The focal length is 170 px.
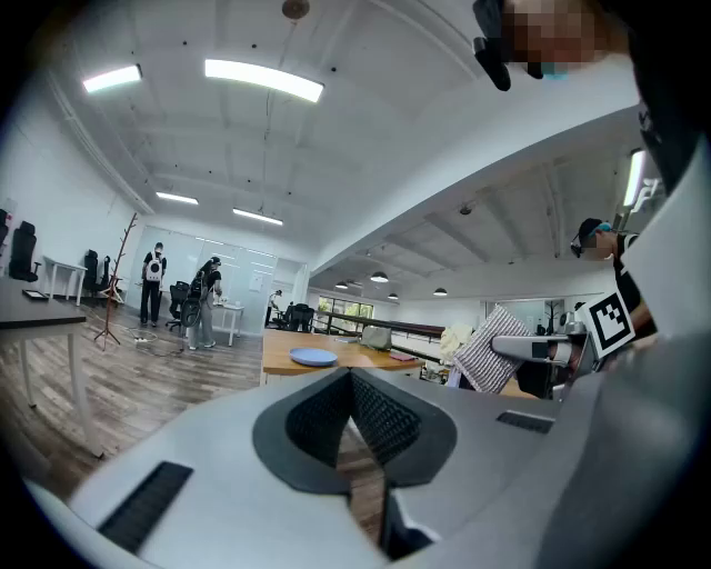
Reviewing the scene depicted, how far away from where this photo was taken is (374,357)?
42.26 inches

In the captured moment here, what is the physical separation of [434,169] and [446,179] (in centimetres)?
26.1

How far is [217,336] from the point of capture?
10.453 ft

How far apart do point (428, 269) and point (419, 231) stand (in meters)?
2.68

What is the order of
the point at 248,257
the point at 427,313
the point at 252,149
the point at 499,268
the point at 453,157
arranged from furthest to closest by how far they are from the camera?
the point at 427,313 > the point at 499,268 > the point at 248,257 > the point at 252,149 > the point at 453,157

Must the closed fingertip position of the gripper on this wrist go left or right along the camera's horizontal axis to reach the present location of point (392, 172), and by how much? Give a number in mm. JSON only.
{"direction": "right", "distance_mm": 565}

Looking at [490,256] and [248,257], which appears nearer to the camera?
[248,257]

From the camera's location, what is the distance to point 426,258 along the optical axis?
19.324 feet

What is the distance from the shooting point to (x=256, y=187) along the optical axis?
3482mm

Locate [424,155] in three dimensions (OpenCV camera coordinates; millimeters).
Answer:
(840, -1519, 1578)

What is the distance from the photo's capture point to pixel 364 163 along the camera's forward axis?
9.233 ft

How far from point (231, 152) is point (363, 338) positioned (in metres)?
4.22

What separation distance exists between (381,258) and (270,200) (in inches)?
165.88

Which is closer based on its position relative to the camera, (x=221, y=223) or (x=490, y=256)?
(x=221, y=223)

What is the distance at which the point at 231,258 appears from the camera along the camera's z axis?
13.174ft

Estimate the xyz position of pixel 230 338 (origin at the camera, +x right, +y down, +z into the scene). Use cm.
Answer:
(-241.6, 106.1, 279.4)

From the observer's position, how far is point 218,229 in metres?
3.88

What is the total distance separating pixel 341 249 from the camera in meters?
3.19

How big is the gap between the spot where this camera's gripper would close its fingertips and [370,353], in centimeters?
115.1

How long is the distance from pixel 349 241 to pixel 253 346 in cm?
298.1

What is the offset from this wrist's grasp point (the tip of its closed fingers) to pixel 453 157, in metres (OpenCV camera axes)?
(0.942, -1.258, 1.099)

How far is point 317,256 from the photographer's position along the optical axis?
5.12 metres

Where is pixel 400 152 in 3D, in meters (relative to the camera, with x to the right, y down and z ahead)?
(0.694, -1.934, 2.027)

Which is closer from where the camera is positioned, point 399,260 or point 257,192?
point 257,192

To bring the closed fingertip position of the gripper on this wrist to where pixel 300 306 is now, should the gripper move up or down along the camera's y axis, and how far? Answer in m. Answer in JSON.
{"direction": "down", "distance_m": 0.399}

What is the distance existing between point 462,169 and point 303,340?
76.94 inches

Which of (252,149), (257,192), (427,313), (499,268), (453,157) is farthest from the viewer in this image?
(427,313)
